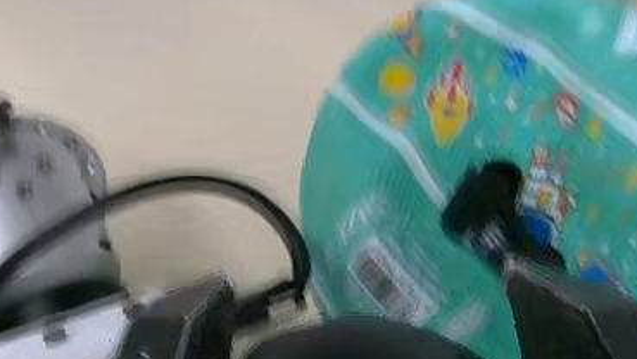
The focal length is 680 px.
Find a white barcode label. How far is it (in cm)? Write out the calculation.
Pixel: (382, 277)
Endpoints: (359, 252), (422, 321)
Span in pixels = sqrt((422 - 359)**2 + (321 - 252)**2) = 93 px
Actual span ~ 3.3 cm
Distance = focal length * actual span / span in pixels = 680 * 3.3 / 93 = 24.1 cm
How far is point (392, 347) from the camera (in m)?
0.09
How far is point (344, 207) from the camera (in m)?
0.25
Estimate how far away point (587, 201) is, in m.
0.21
